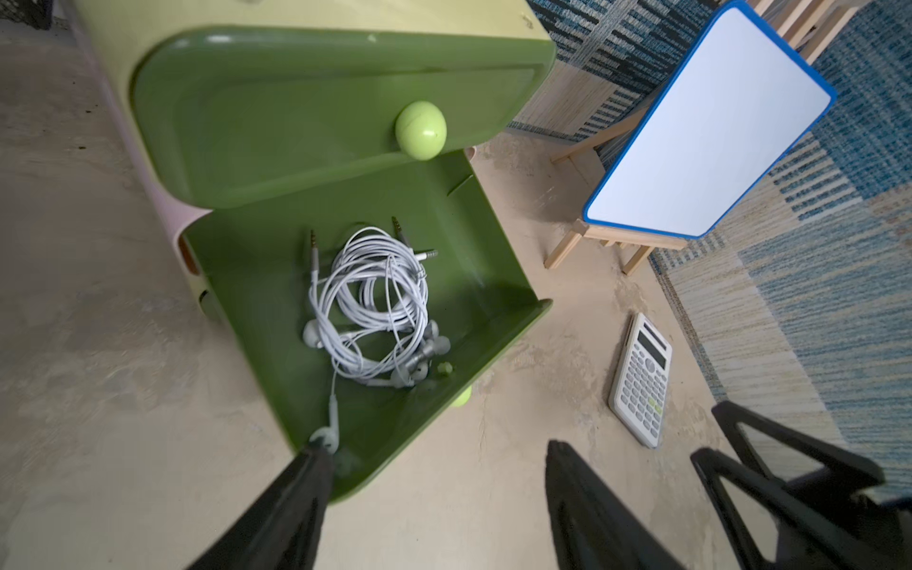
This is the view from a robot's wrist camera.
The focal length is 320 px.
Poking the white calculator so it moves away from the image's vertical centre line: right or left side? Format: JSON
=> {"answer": "left"}
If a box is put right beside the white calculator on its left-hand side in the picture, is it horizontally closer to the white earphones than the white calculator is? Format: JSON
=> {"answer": "yes"}
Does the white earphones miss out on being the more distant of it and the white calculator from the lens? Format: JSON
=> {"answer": "yes"}
